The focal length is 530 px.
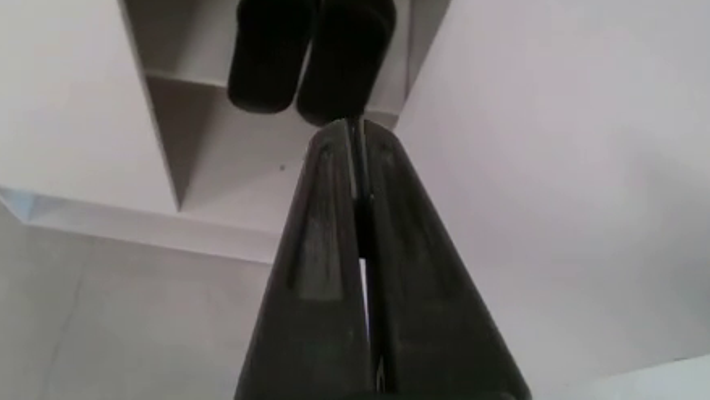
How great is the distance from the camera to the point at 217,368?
867 mm

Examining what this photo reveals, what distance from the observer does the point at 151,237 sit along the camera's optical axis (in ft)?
3.001

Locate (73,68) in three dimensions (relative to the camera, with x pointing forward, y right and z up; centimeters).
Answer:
(45.1, -25.4, 11.8)

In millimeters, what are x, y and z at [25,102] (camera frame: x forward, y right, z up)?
(503, -333, 98)

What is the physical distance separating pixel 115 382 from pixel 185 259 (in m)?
0.222

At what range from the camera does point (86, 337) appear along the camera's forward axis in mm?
850

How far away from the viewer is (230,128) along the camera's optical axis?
2.793 feet

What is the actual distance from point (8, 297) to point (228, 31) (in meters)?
0.604

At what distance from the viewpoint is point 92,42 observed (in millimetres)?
421

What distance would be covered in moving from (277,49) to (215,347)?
0.518m

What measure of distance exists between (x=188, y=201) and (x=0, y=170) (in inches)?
10.06

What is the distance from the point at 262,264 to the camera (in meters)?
0.941

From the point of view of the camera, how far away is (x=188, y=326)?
0.882 meters

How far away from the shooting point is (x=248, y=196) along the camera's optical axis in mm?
814

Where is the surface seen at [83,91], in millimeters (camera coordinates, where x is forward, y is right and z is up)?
(482, -260, 104)

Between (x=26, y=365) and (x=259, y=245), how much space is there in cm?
41.4

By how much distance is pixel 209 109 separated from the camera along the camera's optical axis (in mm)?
857

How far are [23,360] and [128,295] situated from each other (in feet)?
0.602
